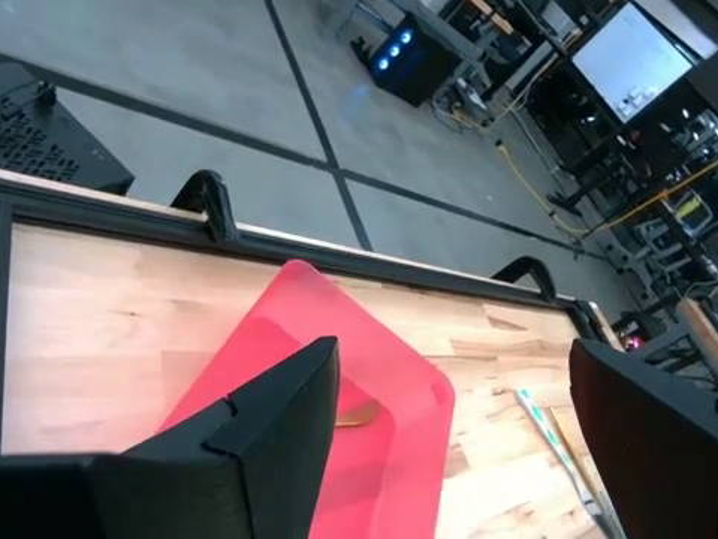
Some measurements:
Input: What's the camera's distance to the spot at column 557, row 431?
Output: 0.60 m
Input: What's the camera's distance to the spot at column 593, row 211?
Output: 3.87 m
Input: What's the camera's distance to the spot at column 602, row 160?
Output: 3.76 m
Input: What's the camera's distance to the spot at column 186, row 222?
Output: 0.40 m
Input: What's the camera's distance to the spot at column 482, row 234?
Output: 2.72 m
Input: What's the camera's distance to the spot at column 93, row 47?
Output: 1.65 m
